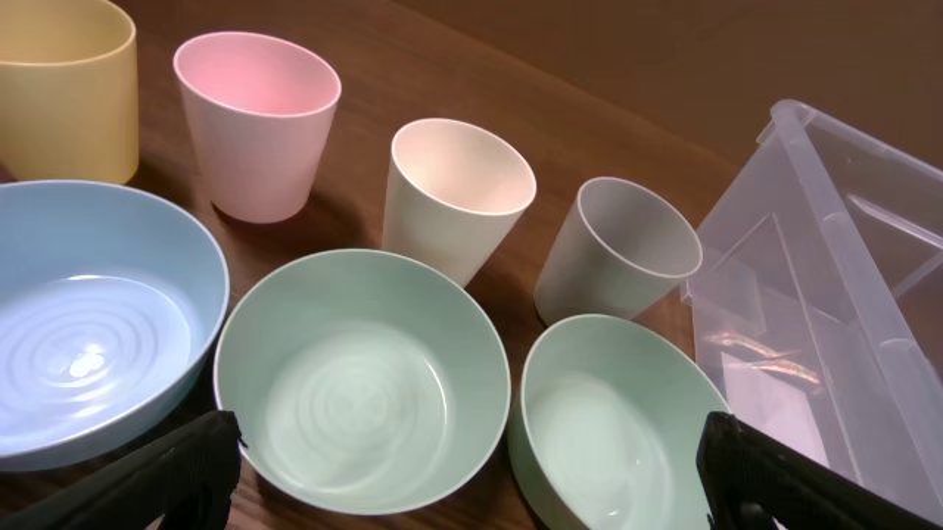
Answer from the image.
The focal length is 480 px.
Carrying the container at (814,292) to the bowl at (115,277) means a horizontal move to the left in the frame.
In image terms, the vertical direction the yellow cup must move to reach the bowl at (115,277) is down.
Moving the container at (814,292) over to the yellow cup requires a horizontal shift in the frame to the left.
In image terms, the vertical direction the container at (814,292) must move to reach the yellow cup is up.
